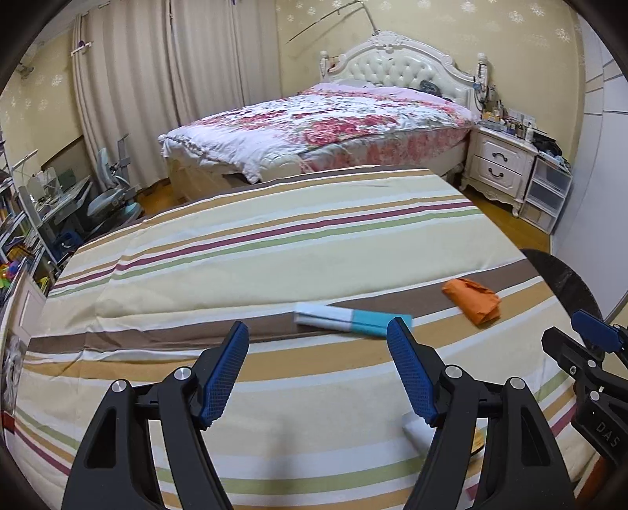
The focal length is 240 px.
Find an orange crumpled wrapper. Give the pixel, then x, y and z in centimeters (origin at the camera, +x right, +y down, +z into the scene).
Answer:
(473, 300), at (13.5, 3.2, 17.5)

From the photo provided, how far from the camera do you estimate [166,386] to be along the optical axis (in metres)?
0.062

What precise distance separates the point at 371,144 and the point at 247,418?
77.2 centimetres

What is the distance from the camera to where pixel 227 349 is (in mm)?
90

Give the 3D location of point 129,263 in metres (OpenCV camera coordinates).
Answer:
(-0.271, -0.001, 0.270)

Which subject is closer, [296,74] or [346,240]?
[346,240]

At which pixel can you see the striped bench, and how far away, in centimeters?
[275,243], 26.8 centimeters

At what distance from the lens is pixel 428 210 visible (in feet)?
0.950

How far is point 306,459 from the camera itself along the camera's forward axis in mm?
116

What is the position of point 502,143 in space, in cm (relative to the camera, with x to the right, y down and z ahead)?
(127.7, -82.7, 112.7)

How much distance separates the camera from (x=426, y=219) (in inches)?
10.88

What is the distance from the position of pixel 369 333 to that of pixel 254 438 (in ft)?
0.378

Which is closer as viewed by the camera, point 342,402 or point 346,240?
point 342,402

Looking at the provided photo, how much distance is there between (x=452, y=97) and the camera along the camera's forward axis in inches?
56.53

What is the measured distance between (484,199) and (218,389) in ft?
6.634

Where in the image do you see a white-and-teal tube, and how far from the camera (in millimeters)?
(351, 318), 182 millimeters

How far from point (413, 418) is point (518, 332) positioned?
129 millimetres

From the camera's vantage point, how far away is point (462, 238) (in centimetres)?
24.7

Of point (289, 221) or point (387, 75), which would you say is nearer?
point (289, 221)

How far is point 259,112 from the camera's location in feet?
3.637
